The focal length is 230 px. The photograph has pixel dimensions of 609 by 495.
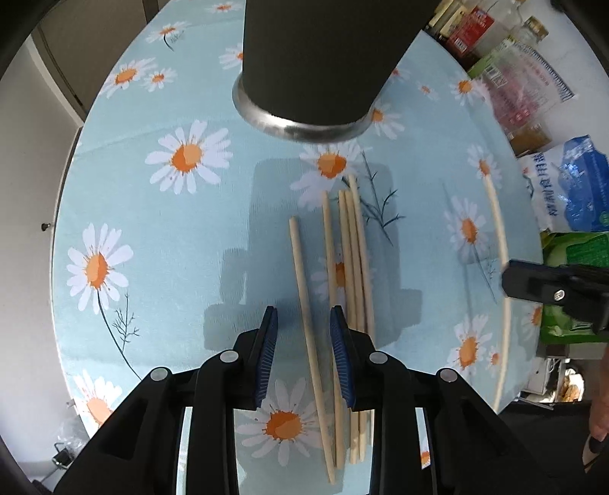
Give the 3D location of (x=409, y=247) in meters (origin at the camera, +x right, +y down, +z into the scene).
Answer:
(0.073, -0.005, 0.154)

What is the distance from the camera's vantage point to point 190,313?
0.392 feet

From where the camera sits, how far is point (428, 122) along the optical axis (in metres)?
0.186

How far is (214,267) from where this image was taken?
0.416 ft

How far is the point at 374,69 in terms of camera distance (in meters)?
0.100

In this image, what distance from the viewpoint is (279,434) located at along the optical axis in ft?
0.378

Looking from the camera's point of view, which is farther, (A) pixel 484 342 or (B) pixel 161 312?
(A) pixel 484 342

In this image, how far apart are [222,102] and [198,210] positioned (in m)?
0.093

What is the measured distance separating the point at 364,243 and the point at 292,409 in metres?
0.113

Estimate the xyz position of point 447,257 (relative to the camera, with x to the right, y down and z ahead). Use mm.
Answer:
(110, 2, 160)

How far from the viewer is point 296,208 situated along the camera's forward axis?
0.142 metres

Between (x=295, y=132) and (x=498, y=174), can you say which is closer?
(x=295, y=132)

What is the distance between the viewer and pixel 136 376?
0.104 metres

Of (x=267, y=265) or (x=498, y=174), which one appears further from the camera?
(x=498, y=174)

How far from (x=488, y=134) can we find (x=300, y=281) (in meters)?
0.288

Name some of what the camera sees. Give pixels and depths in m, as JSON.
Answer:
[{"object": "daisy tablecloth", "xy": [152, 228], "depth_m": 0.122}, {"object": "black utensil holder", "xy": [312, 57], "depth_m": 0.089}]

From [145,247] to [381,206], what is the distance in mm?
156

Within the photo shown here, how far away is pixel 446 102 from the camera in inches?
8.10
